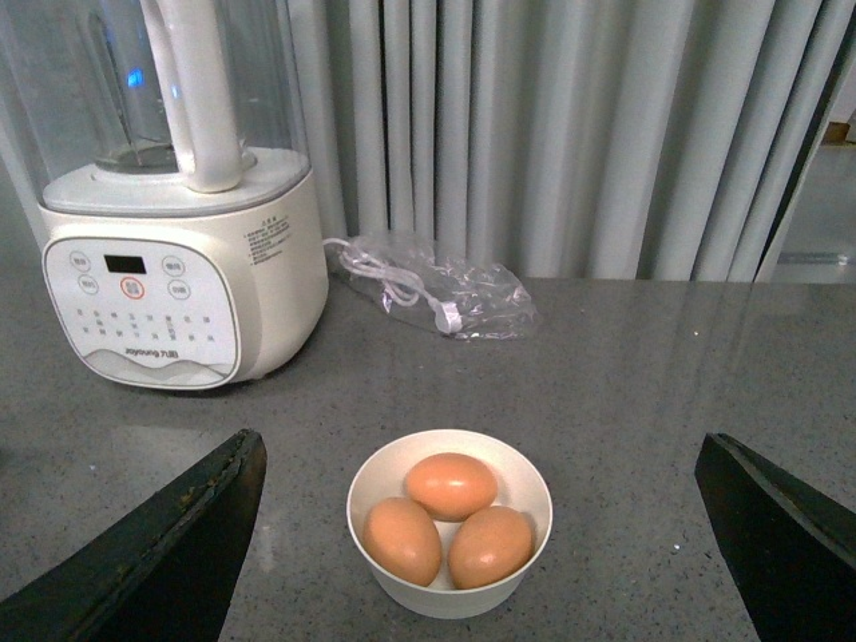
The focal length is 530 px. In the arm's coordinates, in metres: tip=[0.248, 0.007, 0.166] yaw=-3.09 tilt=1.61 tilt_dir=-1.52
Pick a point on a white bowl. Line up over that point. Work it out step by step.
White bowl: at (379, 480)
Where the gripper would land: below the picture
Offset right in the picture ≈ -0.046 m
Offset up in the picture ≈ 0.175 m
Picture right, in the arm's axes = (cos(yaw), sin(yaw)) = (cos(-3.09), sin(-3.09)) = (-0.999, -0.052)
Picture up, in the arm's axes = (-sin(yaw), cos(yaw)) = (0.052, -0.999)
Move = offset right × picture right + offset up × picture up = -0.046 × (-0.999, -0.052) + 0.175 × (0.052, -0.999) = (0.055, -0.172) m
Goal = tip + move = (0.248, 0.007) + (0.055, -0.172) = (0.303, -0.165) m
Length of the move = √(0.055² + (-0.172)²) = 0.181 m
Already lined up (within 0.02 m)? 0.181 ≥ 0.02, so no
